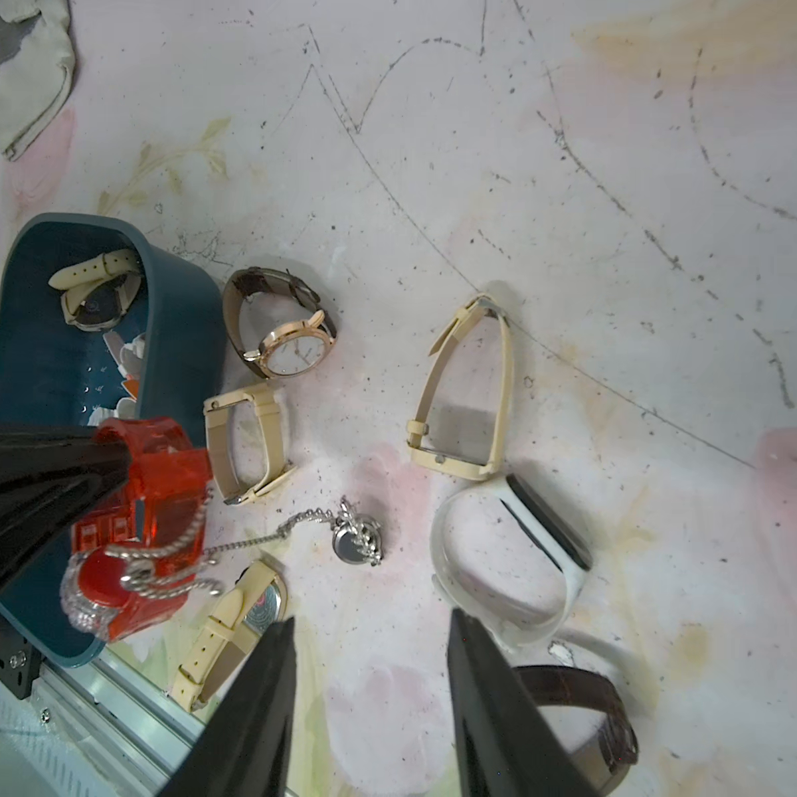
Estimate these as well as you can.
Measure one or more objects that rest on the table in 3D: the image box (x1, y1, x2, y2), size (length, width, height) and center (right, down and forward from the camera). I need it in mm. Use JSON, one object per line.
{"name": "brown leather watch", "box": [222, 267, 337, 379], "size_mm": [72, 49, 39], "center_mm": [-71, -43, 247]}

